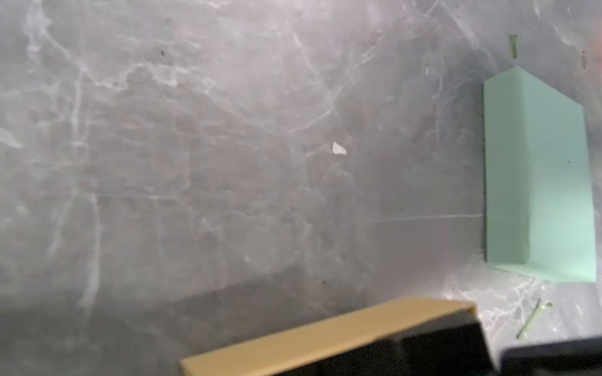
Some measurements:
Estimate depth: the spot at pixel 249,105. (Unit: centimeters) It's roughly 11.5 cm from the lens.
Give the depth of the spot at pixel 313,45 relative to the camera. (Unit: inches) That's 5.3 in.
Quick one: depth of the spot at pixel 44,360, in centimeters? I'd say 7.5 cm.
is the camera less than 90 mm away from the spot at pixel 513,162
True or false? False.
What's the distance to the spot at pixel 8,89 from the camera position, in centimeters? About 8.0 cm from the camera.
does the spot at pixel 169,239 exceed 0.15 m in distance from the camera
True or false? False.
